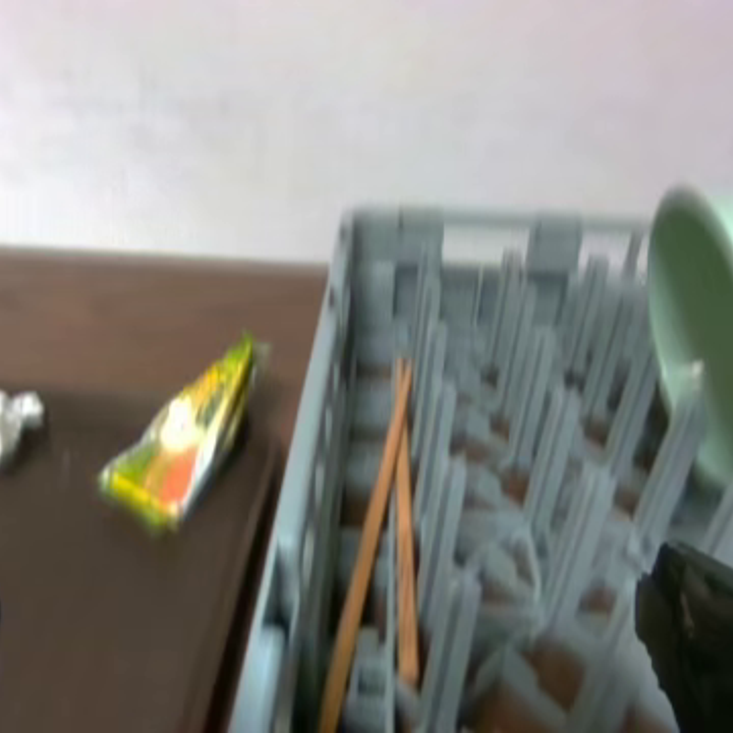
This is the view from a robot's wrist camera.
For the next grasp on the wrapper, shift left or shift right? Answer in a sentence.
The side of the gripper that the wrapper is on is the left.
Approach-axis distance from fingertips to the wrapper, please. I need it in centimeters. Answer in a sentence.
Depth-wise, along the approach, the wrapper lies in front of the fingers by 21.9 centimetres.
